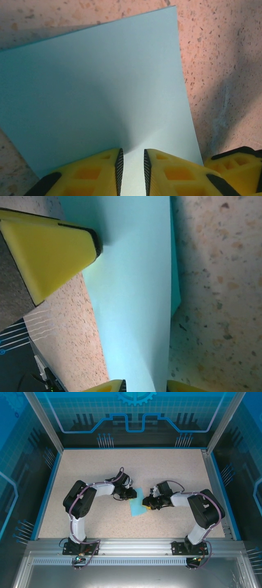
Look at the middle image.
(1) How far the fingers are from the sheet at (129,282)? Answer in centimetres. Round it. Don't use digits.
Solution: Five centimetres
